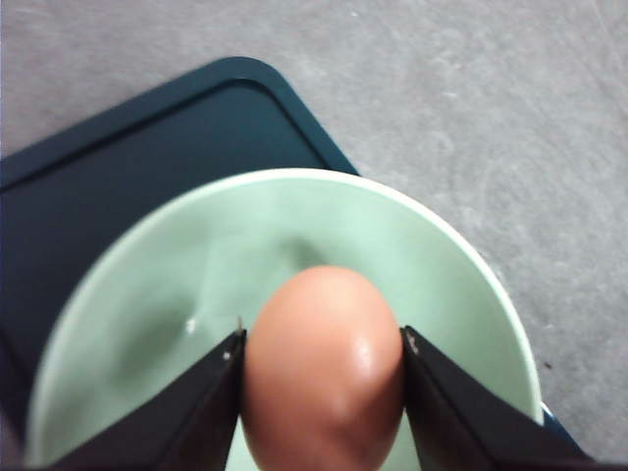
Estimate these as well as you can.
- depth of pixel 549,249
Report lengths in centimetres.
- I'd say 22.5 centimetres.
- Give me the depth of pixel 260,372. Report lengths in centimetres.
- That's 10.8 centimetres.
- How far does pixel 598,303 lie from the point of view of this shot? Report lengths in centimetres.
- It's about 21.9 centimetres away.
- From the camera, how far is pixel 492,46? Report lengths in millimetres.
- The camera is 264 millimetres from pixel 492,46.
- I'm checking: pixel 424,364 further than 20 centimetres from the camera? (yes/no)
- No
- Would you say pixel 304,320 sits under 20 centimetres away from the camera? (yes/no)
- Yes
